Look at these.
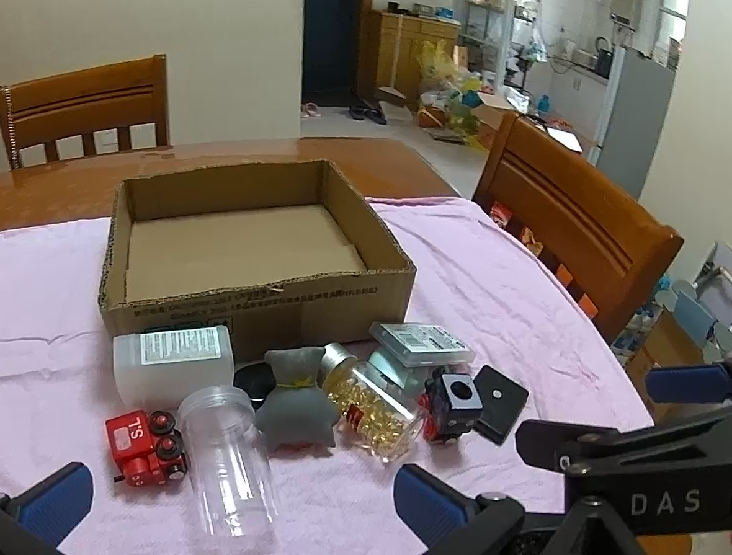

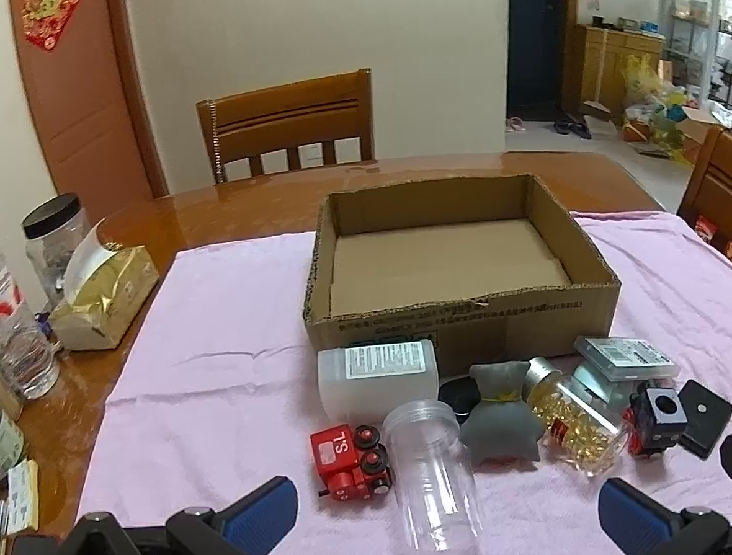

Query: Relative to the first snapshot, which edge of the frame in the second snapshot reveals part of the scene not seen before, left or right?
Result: Left
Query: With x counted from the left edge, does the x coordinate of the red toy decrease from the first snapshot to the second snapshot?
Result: No
